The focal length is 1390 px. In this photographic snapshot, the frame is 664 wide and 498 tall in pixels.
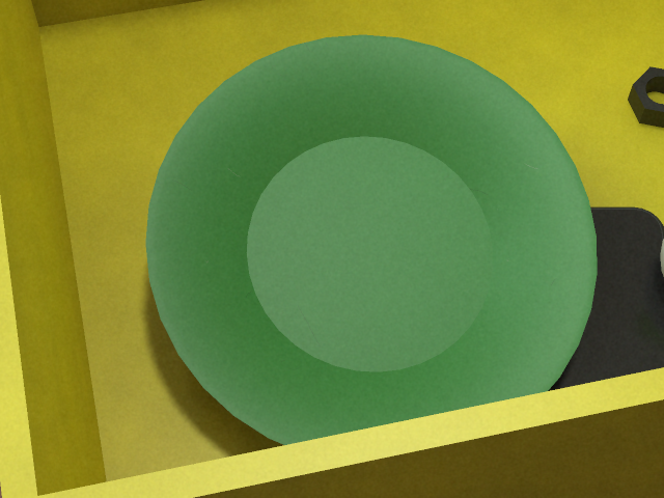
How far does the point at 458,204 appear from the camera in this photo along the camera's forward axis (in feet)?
1.56

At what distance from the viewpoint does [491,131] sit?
18.78 inches

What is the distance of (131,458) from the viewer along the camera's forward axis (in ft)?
1.49

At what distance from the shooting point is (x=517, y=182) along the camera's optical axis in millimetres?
473

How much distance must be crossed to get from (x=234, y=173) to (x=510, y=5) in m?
0.15

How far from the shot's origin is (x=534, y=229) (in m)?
0.47

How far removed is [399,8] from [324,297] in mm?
139

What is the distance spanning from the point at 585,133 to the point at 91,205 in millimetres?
183

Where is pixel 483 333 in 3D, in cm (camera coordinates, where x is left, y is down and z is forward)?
(-5.0, 2.8, 45.9)

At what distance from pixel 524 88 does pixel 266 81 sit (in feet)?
0.36

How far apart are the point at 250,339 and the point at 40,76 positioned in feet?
0.42

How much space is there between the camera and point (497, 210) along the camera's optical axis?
0.47 meters

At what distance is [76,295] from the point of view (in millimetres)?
470

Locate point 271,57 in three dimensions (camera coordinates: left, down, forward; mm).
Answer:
(21, -65, 473)

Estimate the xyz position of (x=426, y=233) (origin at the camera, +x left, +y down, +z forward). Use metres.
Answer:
(-0.032, -0.005, 0.471)

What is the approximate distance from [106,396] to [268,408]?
0.201 feet

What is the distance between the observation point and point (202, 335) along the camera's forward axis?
1.452 feet

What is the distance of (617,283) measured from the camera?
0.48 meters
